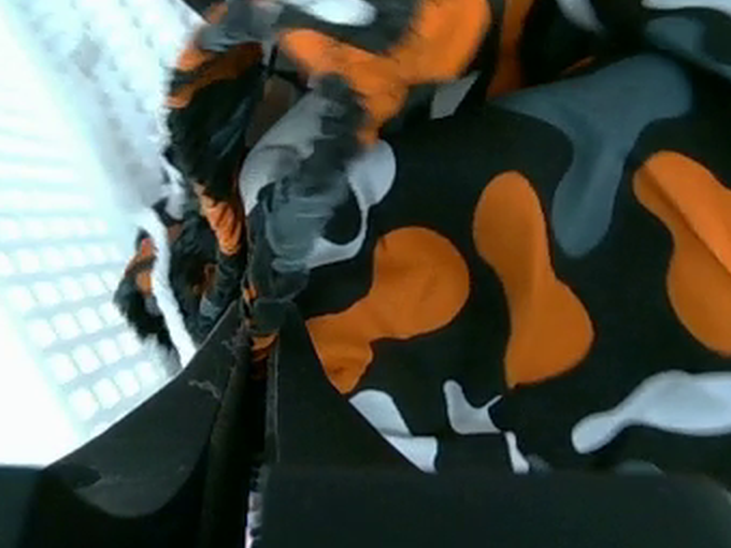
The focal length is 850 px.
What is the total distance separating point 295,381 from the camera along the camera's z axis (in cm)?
10.6

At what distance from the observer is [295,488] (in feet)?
0.113

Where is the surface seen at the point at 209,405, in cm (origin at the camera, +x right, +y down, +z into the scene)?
(-1.8, 1.5, 9.8)

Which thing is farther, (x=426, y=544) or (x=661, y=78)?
(x=661, y=78)

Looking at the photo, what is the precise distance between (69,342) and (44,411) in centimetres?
2.4

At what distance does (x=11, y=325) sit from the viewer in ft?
0.642

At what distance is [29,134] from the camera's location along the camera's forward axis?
266 millimetres

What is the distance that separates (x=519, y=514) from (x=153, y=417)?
0.218 feet

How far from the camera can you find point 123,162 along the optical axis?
11.58 inches

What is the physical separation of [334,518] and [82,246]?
0.236 m

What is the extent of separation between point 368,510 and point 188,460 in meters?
0.051

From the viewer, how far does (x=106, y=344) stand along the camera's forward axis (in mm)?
230

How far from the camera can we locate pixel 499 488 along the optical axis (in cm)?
3.5

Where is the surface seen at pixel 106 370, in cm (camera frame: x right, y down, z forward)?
(-6.9, 2.6, 22.1)

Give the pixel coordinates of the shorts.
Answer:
(624, 136)

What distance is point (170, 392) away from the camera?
102mm

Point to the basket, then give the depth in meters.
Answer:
(1, 31), 0.289 meters
